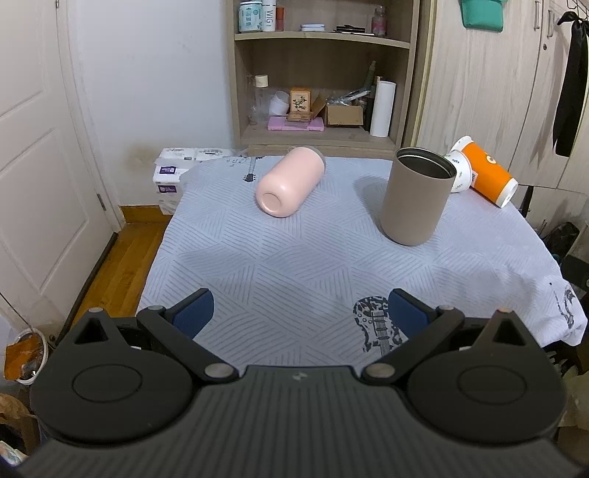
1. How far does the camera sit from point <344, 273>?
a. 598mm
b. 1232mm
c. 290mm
c. 290mm
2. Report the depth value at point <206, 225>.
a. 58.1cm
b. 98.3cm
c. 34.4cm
c. 34.4cm
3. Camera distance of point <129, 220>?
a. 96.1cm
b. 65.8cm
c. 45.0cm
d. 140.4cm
d. 140.4cm
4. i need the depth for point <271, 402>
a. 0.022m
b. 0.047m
b. 0.047m
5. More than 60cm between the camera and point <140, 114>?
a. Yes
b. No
a. Yes
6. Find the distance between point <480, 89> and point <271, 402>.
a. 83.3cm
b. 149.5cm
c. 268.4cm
a. 83.3cm
